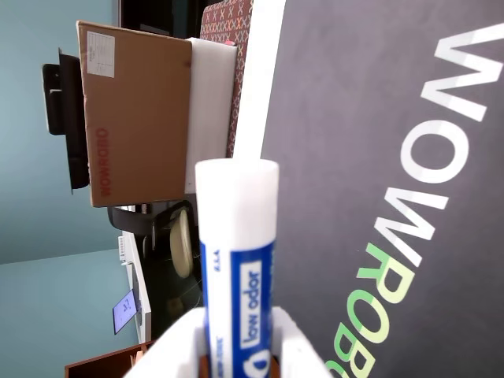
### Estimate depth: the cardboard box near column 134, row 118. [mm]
I'd estimate 659 mm.

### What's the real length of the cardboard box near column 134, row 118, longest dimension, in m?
My estimate is 0.411 m.

